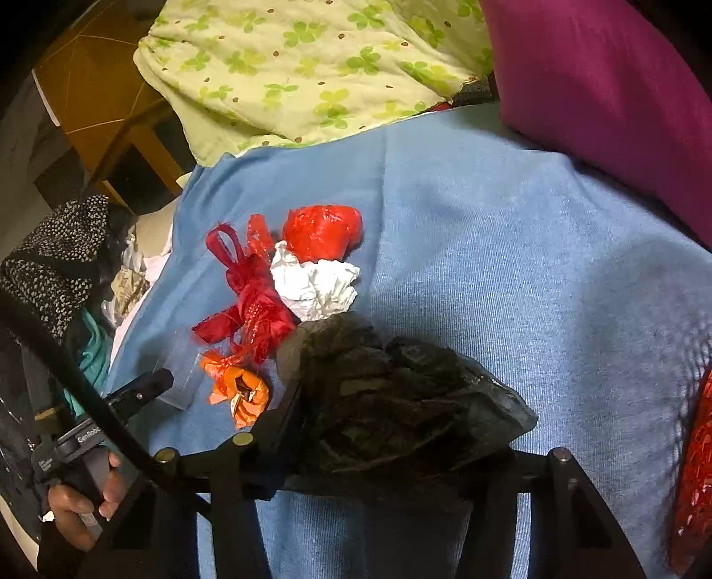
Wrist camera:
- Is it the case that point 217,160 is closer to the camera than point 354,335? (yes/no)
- no
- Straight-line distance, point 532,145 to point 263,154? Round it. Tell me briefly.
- Just about 20 in.
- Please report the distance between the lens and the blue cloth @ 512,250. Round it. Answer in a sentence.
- The blue cloth @ 512,250 sits about 6 in away.
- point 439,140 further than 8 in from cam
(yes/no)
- yes
